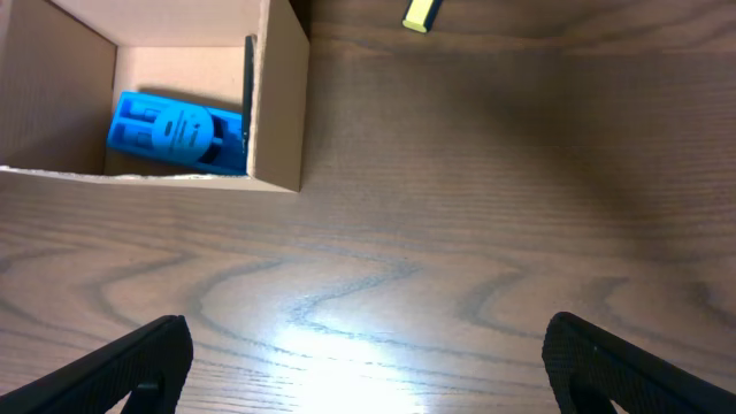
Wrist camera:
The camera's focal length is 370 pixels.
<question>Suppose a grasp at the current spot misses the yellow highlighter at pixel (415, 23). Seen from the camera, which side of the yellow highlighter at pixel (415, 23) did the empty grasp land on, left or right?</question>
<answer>left</answer>
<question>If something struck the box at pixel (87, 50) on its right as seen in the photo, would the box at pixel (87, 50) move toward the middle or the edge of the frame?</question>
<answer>the edge</answer>
